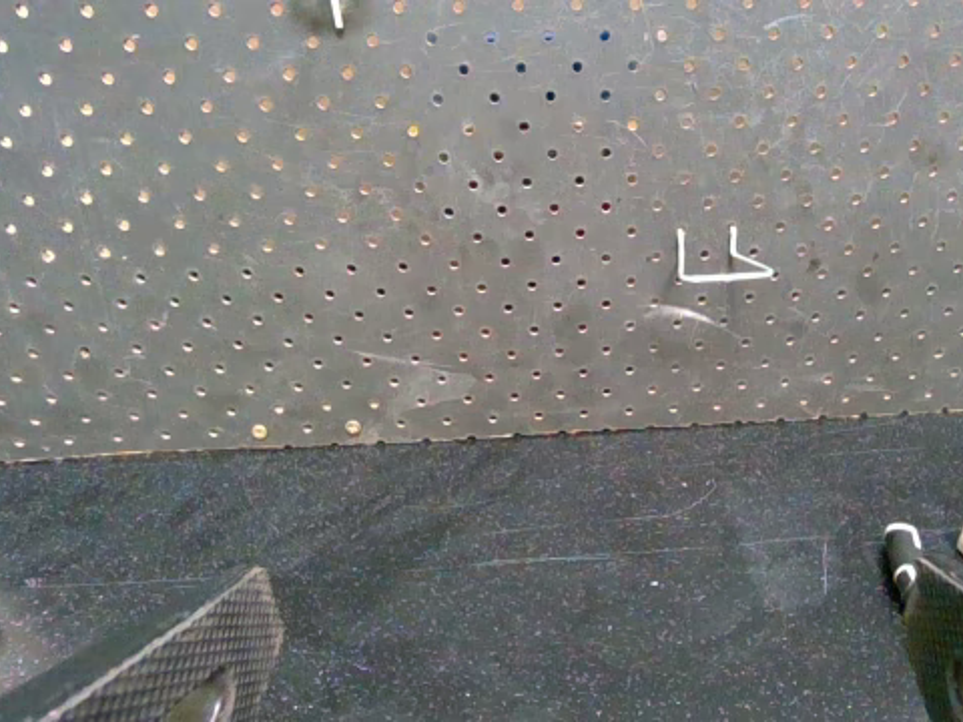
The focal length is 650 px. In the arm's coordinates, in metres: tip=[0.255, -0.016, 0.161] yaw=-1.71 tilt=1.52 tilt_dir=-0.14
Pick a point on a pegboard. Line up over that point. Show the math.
Pegboard: pixel (313, 231)
Going straight down, the gripper lands: below the image
Offset right in the image ≈ -0.142 m
Offset up in the image ≈ 0.233 m
Image right, in the arm's axes = (cos(yaw), sin(yaw)) = (cos(-1.71), sin(-1.71)) = (-0.139, -0.990)
Image up, in the arm's axes = (-sin(yaw), cos(yaw)) = (0.990, -0.139)
Move = offset right × image right + offset up × image up = -0.142 × (-0.139, -0.990) + 0.233 × (0.990, -0.139) = (0.250, 0.108) m
Goal = tip + move = (0.255, -0.016) + (0.250, 0.108) = (0.505, 0.092) m
Length of the move = √(0.250² + 0.108²) = 0.272 m
Already lined up (within 0.02 m)? 0.272 ≥ 0.02, so no
